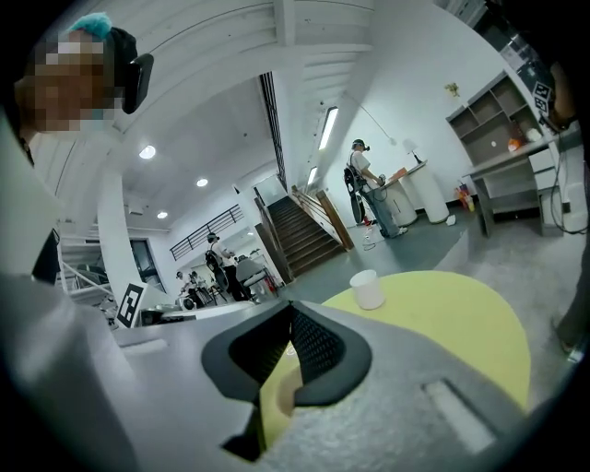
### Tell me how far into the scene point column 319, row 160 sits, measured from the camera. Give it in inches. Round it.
I'd say 167 in.

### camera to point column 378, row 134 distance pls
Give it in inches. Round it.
Maybe 75 in.

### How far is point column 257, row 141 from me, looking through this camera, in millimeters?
The depth is 5683 mm.

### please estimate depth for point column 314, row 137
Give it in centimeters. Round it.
Roughly 299 cm.

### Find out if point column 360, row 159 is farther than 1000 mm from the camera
Yes.

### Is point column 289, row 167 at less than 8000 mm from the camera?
Yes.

